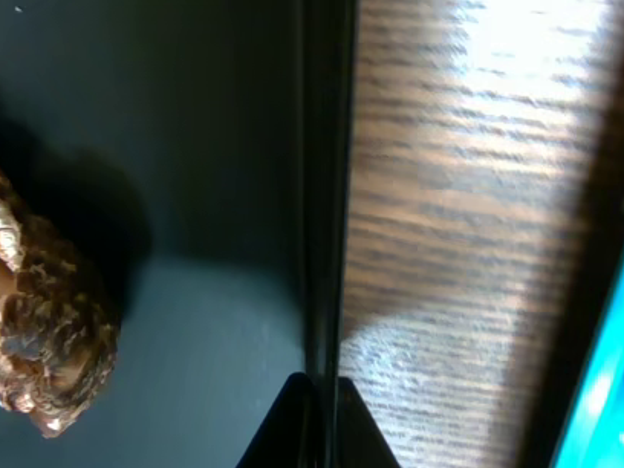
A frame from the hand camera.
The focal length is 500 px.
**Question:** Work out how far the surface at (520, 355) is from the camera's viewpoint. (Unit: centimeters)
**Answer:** 10.7cm

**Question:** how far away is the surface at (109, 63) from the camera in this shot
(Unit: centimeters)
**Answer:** 9.1cm

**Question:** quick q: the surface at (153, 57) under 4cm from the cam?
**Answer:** No

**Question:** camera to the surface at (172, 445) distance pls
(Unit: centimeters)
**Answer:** 12.7cm

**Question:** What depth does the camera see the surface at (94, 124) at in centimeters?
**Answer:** 9.6cm

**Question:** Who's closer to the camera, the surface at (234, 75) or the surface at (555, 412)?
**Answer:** The surface at (234, 75)

